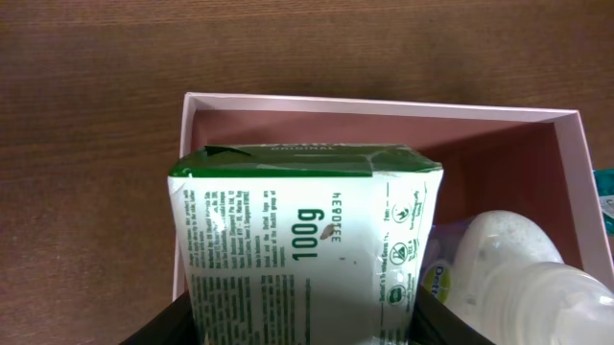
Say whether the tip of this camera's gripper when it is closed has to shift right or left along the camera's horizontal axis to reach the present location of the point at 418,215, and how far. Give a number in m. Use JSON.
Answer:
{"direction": "right", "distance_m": 0.023}

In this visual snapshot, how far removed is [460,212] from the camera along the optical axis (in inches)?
9.22

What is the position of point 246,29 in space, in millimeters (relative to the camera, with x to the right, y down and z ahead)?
(-48, -112, 241)

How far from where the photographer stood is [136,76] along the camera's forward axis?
0.717 feet

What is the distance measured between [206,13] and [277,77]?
74 millimetres

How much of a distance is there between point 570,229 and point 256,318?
17.2 cm

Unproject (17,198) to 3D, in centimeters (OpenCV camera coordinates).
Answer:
(-17.9, 1.6, 19.0)

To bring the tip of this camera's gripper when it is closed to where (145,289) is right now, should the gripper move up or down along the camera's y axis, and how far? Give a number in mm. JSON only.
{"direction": "down", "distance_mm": 38}

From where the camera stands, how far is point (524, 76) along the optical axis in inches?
10.88

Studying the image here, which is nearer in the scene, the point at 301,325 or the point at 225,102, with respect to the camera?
the point at 301,325

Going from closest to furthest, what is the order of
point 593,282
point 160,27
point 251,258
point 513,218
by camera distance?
1. point 251,258
2. point 593,282
3. point 513,218
4. point 160,27

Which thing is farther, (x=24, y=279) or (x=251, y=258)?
(x=24, y=279)

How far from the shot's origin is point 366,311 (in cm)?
6.6

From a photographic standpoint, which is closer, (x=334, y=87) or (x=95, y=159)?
(x=95, y=159)

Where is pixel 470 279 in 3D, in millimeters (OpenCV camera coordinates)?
(63, 41, 119)

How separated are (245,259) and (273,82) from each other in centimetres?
19.3

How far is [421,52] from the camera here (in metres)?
0.264

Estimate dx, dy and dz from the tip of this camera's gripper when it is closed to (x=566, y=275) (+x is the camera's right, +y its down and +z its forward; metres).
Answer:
(0.082, -0.002, 0.001)

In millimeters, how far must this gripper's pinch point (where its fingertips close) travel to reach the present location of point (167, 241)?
136

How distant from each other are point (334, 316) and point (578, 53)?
36.7 centimetres

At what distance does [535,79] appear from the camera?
27.8 cm

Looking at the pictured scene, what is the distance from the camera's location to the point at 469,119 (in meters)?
0.162

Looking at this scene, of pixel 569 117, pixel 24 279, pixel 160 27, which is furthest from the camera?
pixel 160 27

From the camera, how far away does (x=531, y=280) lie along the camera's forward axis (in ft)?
0.327

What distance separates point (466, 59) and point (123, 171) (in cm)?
28.5

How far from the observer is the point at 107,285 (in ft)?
0.616

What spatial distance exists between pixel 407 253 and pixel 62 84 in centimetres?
24.8
